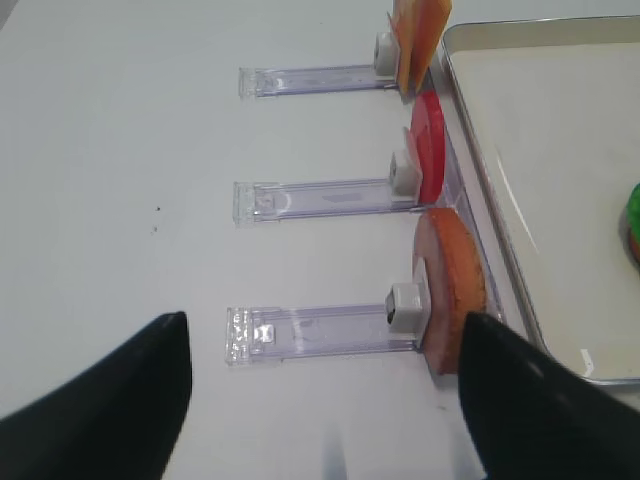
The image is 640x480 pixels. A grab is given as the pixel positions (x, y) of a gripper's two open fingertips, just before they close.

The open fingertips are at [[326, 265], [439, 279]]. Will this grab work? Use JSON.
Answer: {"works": false, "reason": "finger_hits_object"}

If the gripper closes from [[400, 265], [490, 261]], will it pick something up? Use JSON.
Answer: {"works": true}

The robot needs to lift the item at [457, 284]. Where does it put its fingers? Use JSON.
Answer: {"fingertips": [[409, 280], [488, 280]]}

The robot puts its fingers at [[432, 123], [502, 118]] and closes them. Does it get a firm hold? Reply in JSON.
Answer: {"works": false, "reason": "finger_hits_object"}

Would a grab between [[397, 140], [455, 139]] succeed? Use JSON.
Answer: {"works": true}

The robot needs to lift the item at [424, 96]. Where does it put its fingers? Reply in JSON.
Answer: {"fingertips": [[394, 136], [460, 156]]}

